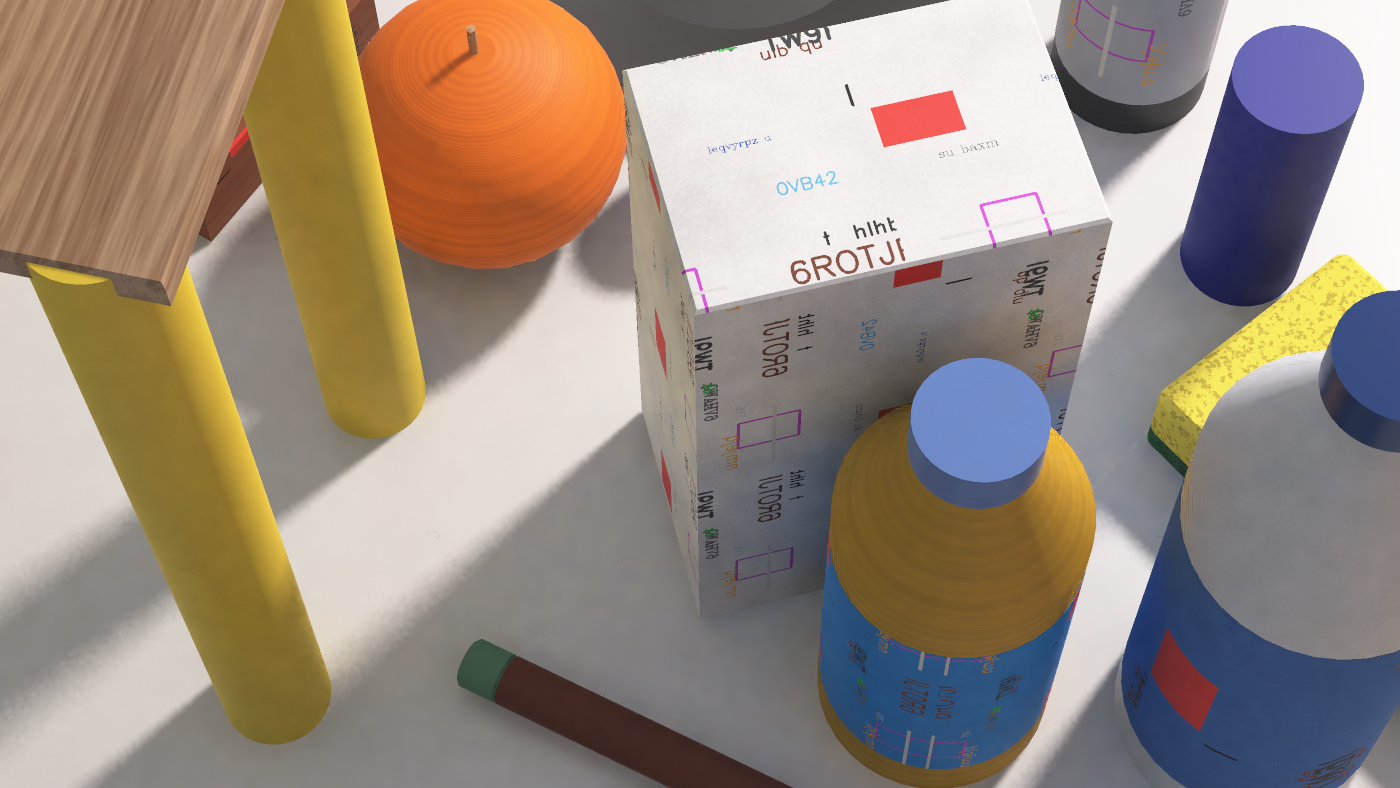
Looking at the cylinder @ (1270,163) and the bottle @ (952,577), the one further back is the cylinder.
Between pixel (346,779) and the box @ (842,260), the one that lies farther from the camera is pixel (346,779).
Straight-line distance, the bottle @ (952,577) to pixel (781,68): 11.9 centimeters.
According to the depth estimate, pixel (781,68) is 59.4 centimeters from the camera.
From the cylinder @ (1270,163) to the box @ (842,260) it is 17.0 centimeters.
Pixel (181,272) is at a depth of 49.2 centimeters.
